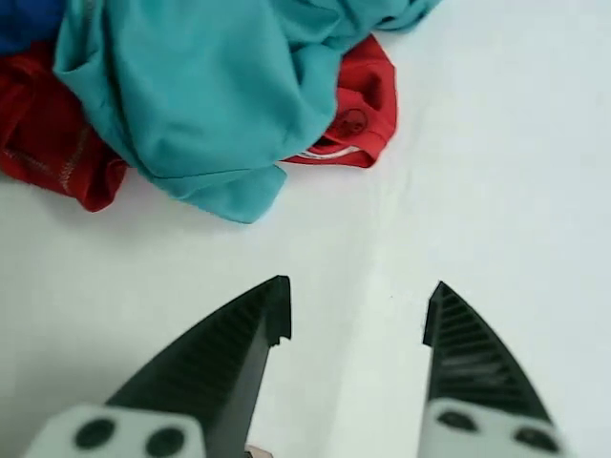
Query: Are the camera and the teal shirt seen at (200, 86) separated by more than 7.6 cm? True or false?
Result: true
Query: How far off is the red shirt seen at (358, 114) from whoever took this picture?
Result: 26.5 cm
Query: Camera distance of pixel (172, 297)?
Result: 26.5 cm
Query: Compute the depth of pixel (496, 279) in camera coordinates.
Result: 29.7 cm
